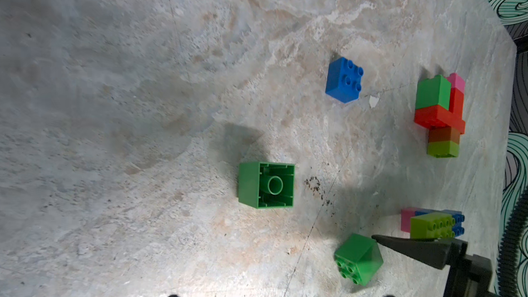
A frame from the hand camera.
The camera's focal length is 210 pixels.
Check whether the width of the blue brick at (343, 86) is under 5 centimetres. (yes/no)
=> Yes
